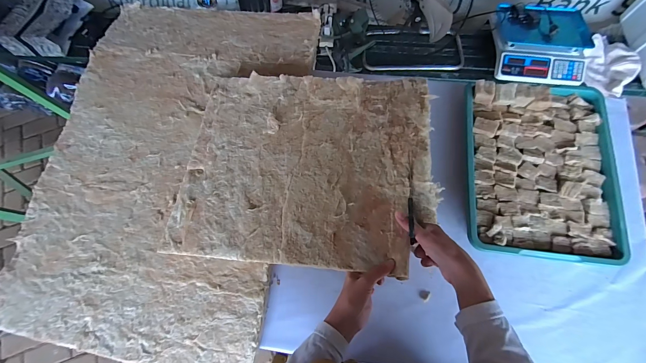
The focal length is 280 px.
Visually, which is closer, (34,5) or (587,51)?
(587,51)

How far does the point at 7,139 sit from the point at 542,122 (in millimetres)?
2545

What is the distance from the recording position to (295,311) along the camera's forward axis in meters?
0.52

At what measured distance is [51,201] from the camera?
0.58m

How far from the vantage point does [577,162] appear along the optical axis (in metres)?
0.52

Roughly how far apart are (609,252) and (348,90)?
1.784ft

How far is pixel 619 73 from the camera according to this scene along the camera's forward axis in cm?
103.2

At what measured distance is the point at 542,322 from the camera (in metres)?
0.49

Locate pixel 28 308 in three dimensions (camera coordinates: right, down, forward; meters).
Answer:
(-0.544, 0.235, 0.513)

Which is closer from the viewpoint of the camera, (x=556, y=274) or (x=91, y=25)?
(x=556, y=274)

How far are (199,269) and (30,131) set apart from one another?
6.679 ft

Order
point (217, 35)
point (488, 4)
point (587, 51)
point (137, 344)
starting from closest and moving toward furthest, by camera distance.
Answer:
point (137, 344) < point (217, 35) < point (587, 51) < point (488, 4)

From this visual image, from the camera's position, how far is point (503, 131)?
21.57 inches

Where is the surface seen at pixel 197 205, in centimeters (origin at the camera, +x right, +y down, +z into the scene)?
(-23.6, 4.6, 52.5)

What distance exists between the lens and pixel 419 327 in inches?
19.59

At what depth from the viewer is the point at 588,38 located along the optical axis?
1041 mm

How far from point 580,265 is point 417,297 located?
297 millimetres

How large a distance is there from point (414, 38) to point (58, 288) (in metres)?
1.43

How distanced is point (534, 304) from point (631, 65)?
113.9cm

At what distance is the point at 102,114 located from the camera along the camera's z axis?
63.5cm

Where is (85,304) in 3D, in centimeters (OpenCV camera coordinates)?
(-43.8, 22.7, 51.3)

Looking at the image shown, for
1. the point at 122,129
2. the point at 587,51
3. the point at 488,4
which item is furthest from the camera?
the point at 488,4

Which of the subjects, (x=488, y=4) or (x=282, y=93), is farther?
(x=488, y=4)
